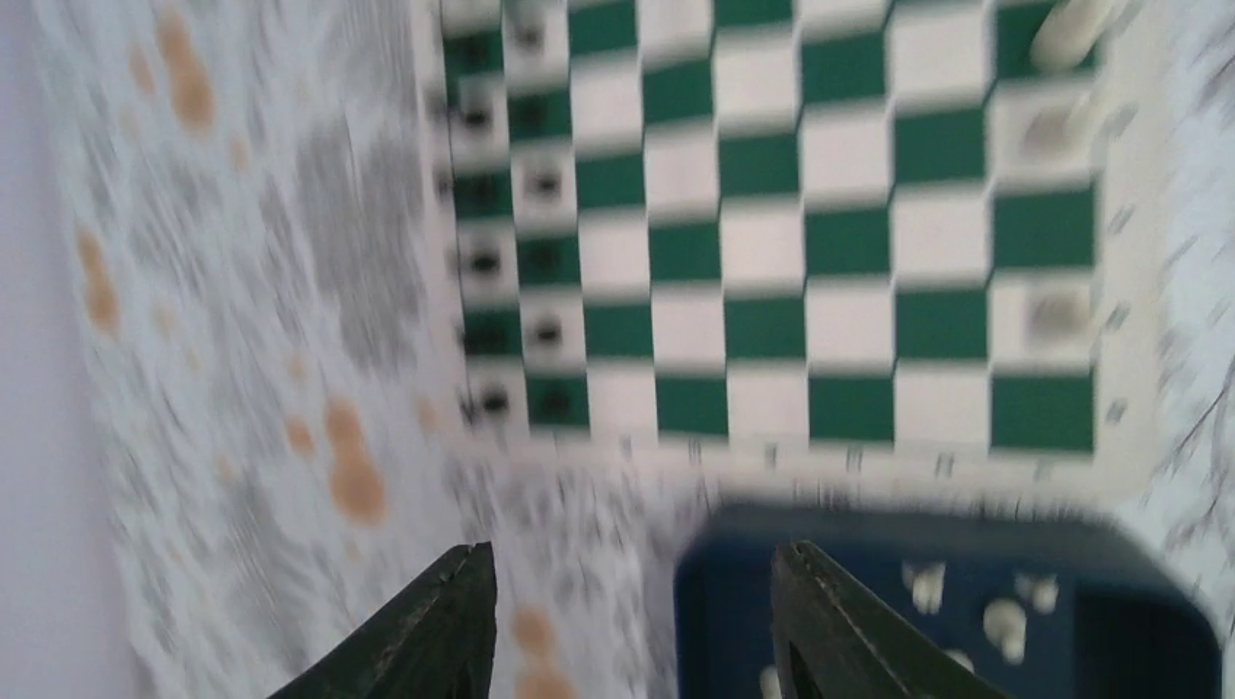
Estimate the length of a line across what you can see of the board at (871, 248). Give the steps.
True span ~ 32.6 cm
Endpoints: (443, 248), (1157, 248)
Span in the image = 1157 - 443 = 714 px
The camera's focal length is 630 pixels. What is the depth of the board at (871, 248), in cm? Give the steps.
Depth = focal length * true span / span in the image = 630 * 32.6 / 714 = 28.8 cm
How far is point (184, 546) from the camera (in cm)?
47.0
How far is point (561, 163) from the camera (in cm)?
32.3
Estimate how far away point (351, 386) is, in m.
0.392
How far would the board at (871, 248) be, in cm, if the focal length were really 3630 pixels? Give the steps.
Depth = focal length * true span / span in the image = 3630 * 32.6 / 714 = 165.7 cm
